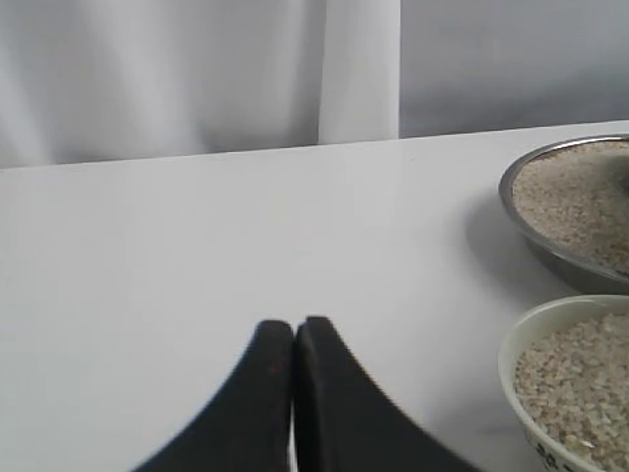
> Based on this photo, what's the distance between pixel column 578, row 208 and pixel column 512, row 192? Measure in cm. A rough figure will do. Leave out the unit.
5
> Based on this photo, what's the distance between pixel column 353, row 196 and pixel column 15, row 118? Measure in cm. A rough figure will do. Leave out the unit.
36
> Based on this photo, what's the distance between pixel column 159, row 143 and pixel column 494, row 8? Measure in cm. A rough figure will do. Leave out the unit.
37
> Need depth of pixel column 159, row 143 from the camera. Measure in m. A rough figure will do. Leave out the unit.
0.69
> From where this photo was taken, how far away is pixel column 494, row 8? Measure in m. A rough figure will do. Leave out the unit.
0.67
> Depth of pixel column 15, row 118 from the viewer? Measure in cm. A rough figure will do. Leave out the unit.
66
